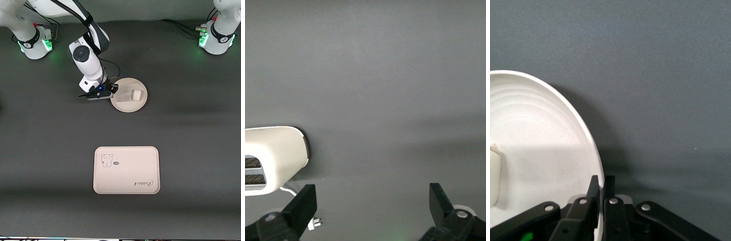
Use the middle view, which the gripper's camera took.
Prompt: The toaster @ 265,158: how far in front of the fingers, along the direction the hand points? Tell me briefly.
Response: The along-axis distance from the fingertips to the toaster @ 265,158 works out to 10.1 in.

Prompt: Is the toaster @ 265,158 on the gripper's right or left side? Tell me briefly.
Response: Measured against the claw, the toaster @ 265,158 lies left.

